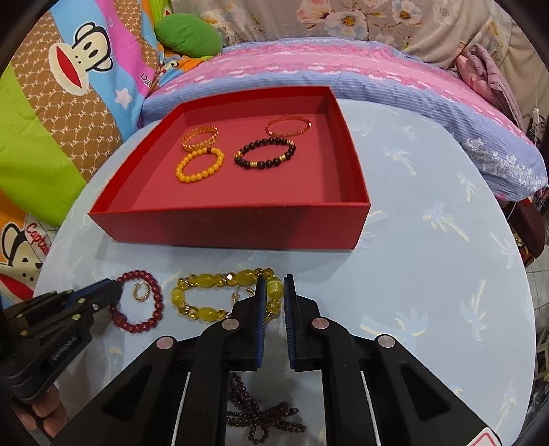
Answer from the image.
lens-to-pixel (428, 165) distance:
20.0 centimetres
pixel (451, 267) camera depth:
13.0 centimetres
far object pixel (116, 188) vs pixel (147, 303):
pixel (116, 188)
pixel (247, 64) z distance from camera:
46.1 centimetres
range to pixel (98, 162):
30.9 centimetres
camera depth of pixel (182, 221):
13.8 centimetres
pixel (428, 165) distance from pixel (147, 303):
32.6 centimetres
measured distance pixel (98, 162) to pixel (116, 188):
24.9 centimetres
